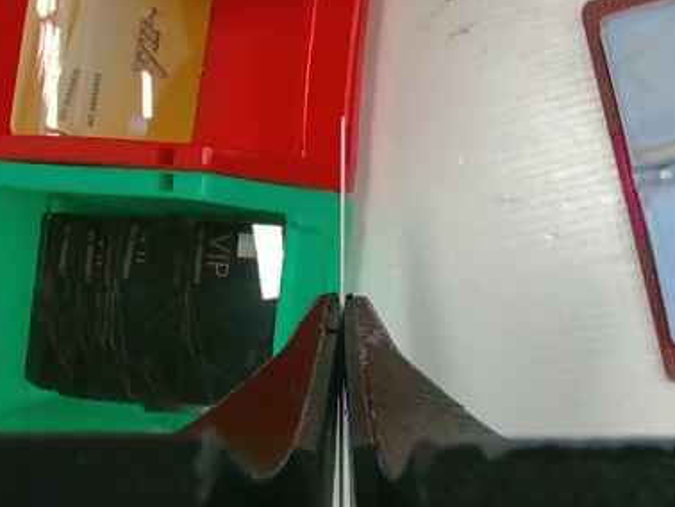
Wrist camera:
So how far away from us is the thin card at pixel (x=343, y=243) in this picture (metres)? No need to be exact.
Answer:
0.30 meters.
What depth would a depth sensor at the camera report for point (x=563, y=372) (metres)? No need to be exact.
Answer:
0.29 meters.
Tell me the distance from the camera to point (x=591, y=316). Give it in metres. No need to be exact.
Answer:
0.28 meters.
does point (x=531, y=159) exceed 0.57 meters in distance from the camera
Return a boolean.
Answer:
False
